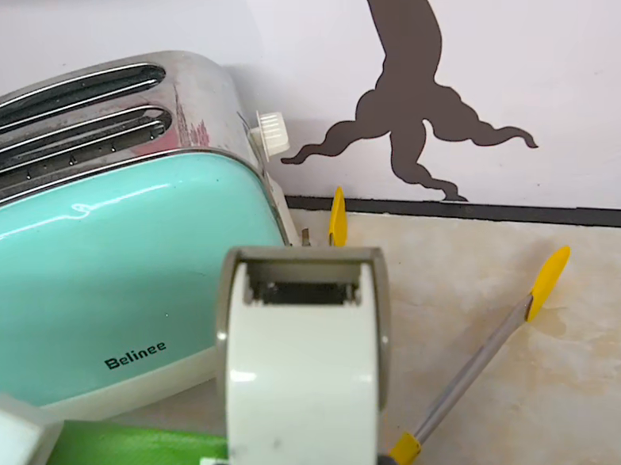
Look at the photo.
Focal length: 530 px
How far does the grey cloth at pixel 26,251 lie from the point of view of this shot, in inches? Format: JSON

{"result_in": null}

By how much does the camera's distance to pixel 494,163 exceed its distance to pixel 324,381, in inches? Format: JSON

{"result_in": 18}

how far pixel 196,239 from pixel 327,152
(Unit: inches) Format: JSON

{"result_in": 10}

